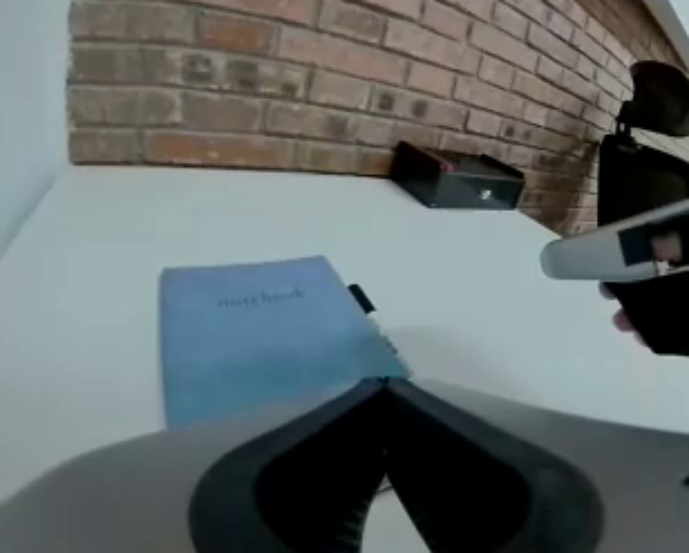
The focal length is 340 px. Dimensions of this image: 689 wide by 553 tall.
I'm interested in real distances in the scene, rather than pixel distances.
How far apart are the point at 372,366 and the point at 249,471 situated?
7.06 inches

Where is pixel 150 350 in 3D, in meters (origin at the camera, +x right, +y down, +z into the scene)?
(-0.131, 0.053, 0.220)

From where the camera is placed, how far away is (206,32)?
38.3 cm

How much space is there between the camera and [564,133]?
80.2cm

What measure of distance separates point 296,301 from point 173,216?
0.198 meters

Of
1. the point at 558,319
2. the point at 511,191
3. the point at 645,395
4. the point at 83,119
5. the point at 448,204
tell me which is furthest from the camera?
the point at 511,191

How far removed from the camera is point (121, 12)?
32.4cm

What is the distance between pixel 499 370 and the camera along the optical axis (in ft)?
0.869

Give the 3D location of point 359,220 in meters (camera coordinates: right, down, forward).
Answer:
(0.019, -0.076, 0.457)

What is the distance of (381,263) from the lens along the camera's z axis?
14.73 inches

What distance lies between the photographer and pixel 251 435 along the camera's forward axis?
78 millimetres

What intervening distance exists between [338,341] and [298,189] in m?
0.321

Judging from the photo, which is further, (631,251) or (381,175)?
(381,175)

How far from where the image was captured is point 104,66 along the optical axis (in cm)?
35.6

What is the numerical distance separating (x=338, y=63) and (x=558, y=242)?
468 millimetres

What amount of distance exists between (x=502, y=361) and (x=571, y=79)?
0.880 m

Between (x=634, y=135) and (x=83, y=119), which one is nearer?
(x=83, y=119)

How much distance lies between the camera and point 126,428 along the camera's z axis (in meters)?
0.174

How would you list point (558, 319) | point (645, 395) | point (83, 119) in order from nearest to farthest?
point (645, 395) < point (558, 319) < point (83, 119)

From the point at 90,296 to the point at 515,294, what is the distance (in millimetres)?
417

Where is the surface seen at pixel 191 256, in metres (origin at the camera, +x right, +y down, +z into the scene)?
(-0.146, -0.016, 0.313)

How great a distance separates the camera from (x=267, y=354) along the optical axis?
228 millimetres

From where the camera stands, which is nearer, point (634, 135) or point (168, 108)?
point (168, 108)
